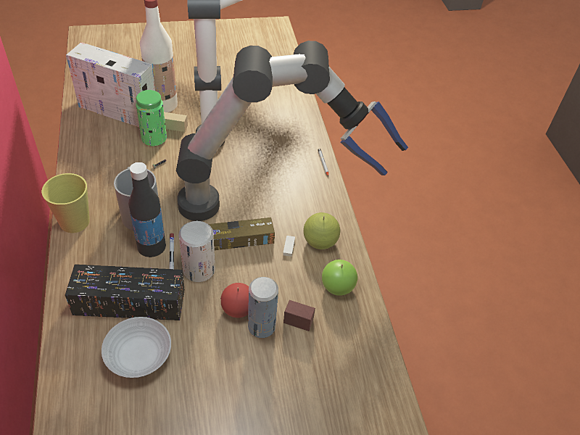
1. How far from the camera would you say the surface at (576, 202) is?
2.46 metres
2. Give the 3D distance separating the surface at (91, 141) and the bowl at pixel (136, 347).
0.60 metres
3. How far away does the can at pixel (197, 251) sit from the point where this was shot?
1.18 metres
